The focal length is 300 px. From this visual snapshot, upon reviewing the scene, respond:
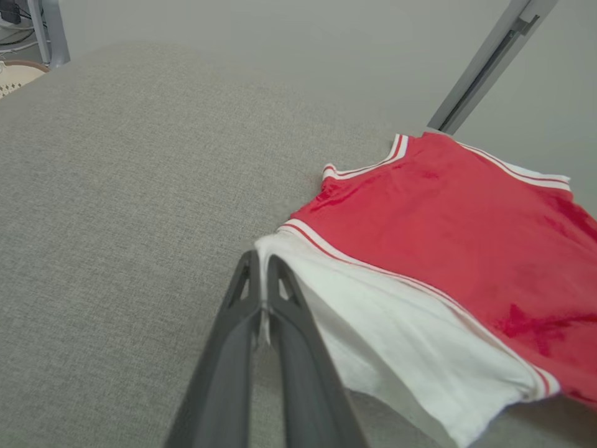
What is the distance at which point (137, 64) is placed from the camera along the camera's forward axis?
0.34 metres

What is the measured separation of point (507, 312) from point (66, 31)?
1060 mm

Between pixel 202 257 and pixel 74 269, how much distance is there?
7.3 cm

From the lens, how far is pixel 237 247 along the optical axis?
202mm

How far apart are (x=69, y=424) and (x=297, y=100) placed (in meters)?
0.36

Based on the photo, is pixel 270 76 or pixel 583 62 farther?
pixel 583 62

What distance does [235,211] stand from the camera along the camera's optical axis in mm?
221

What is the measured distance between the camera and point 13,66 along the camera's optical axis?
0.63 m

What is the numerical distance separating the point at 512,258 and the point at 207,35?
74.1 cm

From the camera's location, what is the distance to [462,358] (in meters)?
0.13

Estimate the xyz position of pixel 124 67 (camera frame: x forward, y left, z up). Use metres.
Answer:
(0.329, 0.195, 0.177)

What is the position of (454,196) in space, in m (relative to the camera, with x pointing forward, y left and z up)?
(0.294, -0.144, 0.025)

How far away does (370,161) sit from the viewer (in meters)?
0.31

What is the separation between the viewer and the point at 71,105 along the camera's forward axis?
25.8 cm

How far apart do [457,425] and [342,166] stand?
219 mm

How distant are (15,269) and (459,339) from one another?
0.23m

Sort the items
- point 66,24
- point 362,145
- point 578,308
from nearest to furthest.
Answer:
point 578,308 → point 362,145 → point 66,24

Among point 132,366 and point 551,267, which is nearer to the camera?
point 132,366

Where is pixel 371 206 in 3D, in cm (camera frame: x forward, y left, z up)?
(25.6, -5.9, 1.4)

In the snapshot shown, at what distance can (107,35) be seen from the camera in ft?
2.37

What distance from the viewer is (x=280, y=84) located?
15.47 inches

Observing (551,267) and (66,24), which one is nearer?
(551,267)

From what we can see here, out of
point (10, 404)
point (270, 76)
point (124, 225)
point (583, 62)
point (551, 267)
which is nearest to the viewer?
point (10, 404)
